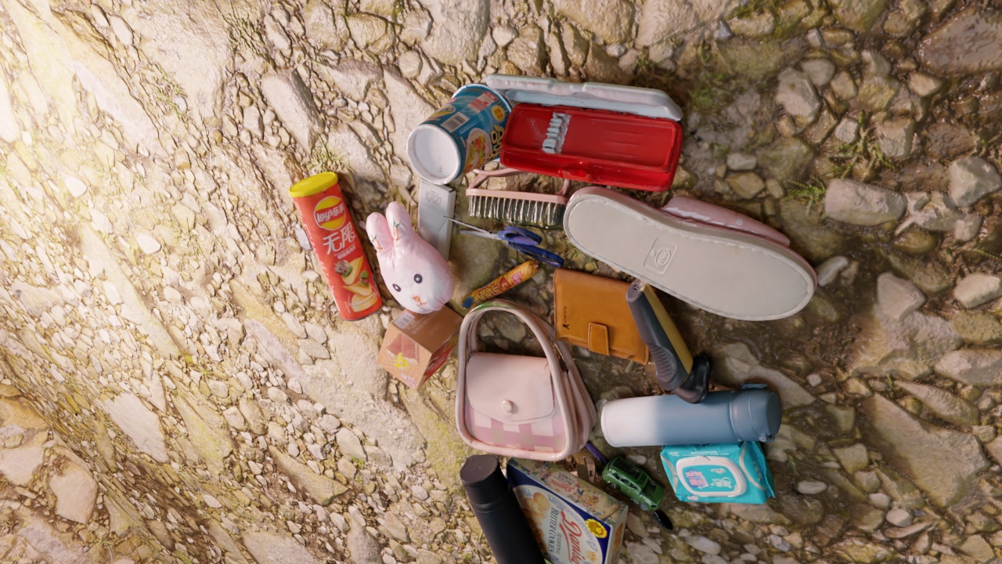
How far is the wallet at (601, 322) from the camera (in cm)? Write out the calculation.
Opposite edges: (556, 269), (649, 360)
Physical size across the view ≈ 16.4 cm
Size in the image = √((649 − 556)² + (360 − 269)²) = 130 px
Focal length ≈ 720 px
Depth = focal length × physical size / size in the image = 720 × 16.4 / 130 = 90.8 cm
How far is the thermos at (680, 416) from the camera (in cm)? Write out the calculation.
Opposite edges: (599, 419), (782, 412)
Physical size across the view ≈ 22.6 cm
Size in the image = √((782 − 599)² + (419 − 412)²) = 183 px
Depth = focal length × physical size / size in the image = 720 × 22.6 / 183 = 88.9 cm
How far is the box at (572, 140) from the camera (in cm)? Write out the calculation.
Opposite edges: (507, 123), (681, 143)
Physical size across the view ≈ 18.2 cm
Size in the image = √((681 − 507)² + (143 − 123)²) = 175 px
Depth = focal length × physical size / size in the image = 720 × 18.2 / 175 = 74.9 cm
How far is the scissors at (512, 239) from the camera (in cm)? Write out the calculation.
Opposite edges: (447, 218), (564, 262)
Physical size across the view ≈ 15.5 cm
Size in the image = √((564 − 447)² + (262 − 218)²) = 125 px
Depth = focal length × physical size / size in the image = 720 × 15.5 / 125 = 89.3 cm
